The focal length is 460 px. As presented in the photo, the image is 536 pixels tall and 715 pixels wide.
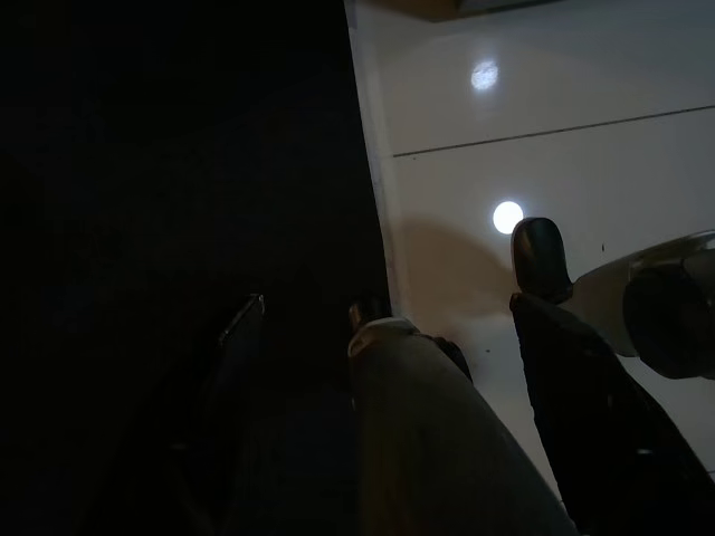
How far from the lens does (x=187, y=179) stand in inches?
25.92

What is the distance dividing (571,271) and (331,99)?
1.446 ft

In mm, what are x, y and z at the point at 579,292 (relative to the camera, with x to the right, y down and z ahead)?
(177, 22, 370)

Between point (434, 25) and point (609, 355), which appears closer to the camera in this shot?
point (609, 355)

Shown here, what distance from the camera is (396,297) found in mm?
682

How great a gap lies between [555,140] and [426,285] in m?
0.286

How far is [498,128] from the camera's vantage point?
659 millimetres

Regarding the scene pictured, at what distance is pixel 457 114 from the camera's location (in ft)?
2.147

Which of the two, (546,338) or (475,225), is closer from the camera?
(546,338)

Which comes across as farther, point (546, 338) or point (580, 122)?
point (580, 122)

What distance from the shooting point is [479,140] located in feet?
2.163

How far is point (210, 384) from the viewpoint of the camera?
0.286ft

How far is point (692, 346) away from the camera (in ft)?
0.946

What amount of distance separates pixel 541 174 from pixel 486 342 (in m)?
0.262

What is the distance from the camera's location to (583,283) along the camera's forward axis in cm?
37.2

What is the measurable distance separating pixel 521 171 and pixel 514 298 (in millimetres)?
601

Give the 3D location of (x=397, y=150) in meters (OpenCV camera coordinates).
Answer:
(0.050, -0.167, 0.659)

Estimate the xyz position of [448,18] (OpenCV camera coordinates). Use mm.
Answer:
(120, -348, 636)

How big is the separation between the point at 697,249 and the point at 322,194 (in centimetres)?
46.4

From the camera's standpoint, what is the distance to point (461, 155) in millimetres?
662

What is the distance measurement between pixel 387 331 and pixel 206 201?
19.15 inches
